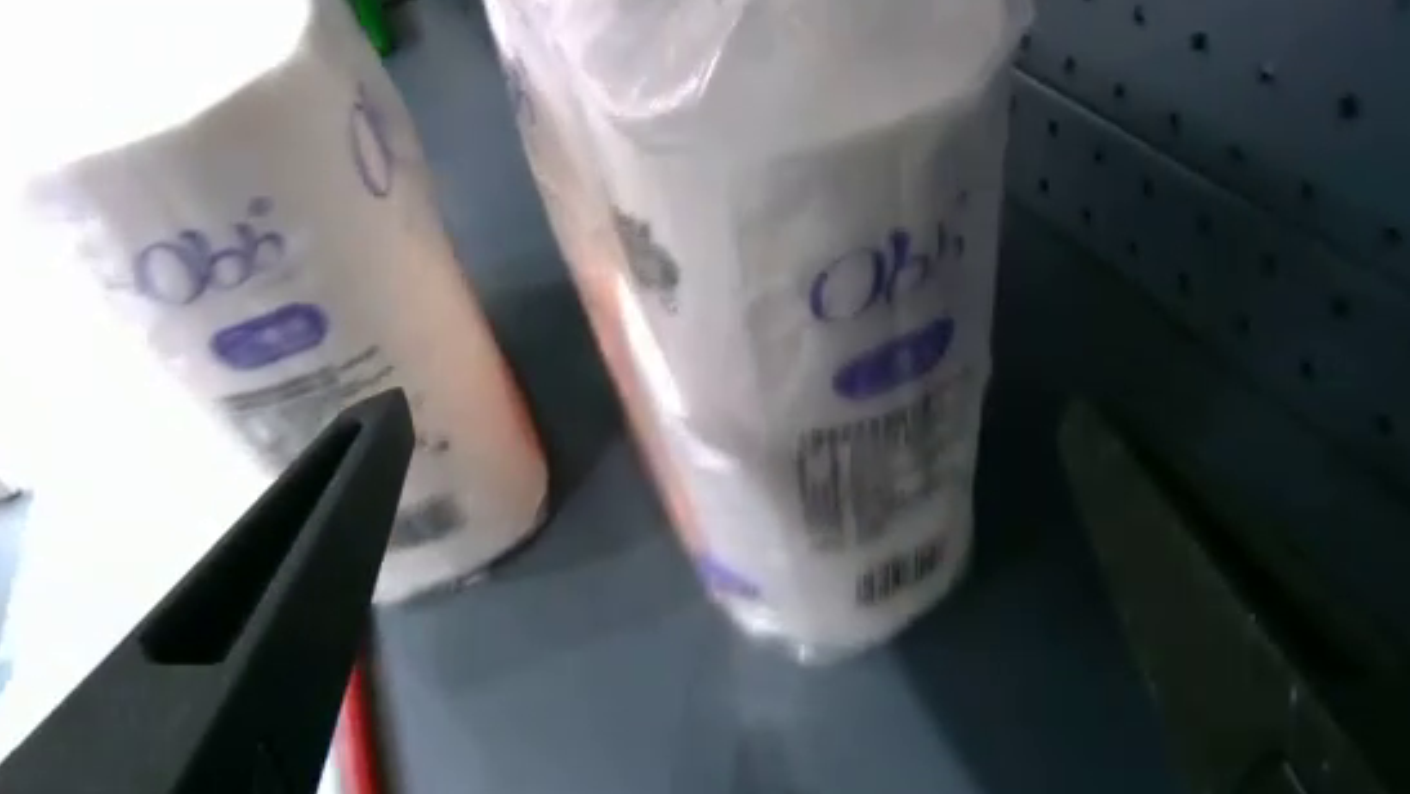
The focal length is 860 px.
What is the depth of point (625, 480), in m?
0.28
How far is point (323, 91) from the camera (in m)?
0.18
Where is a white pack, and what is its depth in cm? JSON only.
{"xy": [233, 192], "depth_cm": 17.1}
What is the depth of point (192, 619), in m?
0.09
